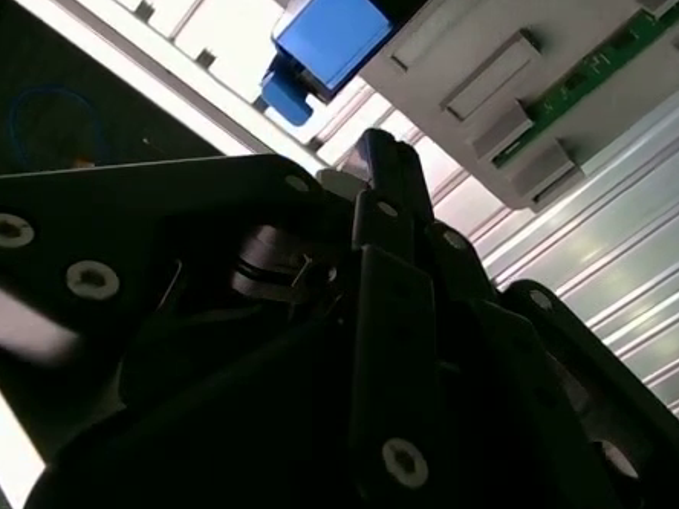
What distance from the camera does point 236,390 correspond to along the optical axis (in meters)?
0.074

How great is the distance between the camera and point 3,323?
7.5cm

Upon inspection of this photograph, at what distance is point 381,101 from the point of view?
339mm

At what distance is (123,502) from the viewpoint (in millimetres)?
58

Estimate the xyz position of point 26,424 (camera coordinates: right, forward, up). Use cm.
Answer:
(-3.7, 7.3, -2.0)

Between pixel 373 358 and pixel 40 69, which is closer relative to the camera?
pixel 373 358

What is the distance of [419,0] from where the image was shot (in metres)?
0.160

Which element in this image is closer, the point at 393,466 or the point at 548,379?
the point at 393,466

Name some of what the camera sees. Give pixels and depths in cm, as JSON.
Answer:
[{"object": "disk", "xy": [334, 32], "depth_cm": 16.4}, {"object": "narrow green circuit board", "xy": [604, 63], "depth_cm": 29.8}]

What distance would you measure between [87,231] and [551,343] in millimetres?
83

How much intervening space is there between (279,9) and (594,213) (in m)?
0.229

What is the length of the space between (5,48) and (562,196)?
3.770ft

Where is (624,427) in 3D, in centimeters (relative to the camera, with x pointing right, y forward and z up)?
(4.7, 10.1, -2.8)

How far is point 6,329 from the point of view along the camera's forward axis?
0.075m

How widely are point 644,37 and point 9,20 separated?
3.837 feet

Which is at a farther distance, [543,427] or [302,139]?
[302,139]

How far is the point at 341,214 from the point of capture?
12.4 cm

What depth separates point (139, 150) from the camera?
1.259m
